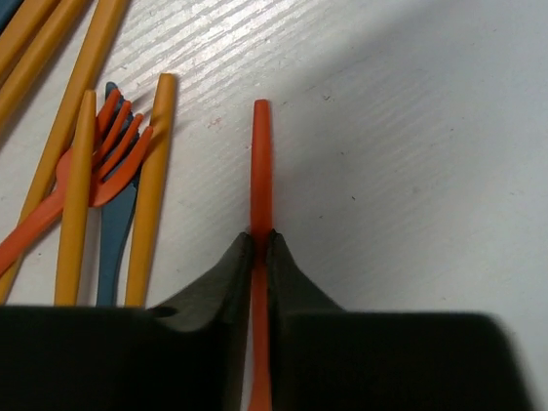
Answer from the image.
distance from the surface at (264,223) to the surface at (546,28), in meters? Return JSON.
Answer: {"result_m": 0.116}
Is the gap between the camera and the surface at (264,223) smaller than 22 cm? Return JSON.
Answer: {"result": true}
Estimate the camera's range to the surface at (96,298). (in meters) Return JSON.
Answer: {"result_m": 0.159}
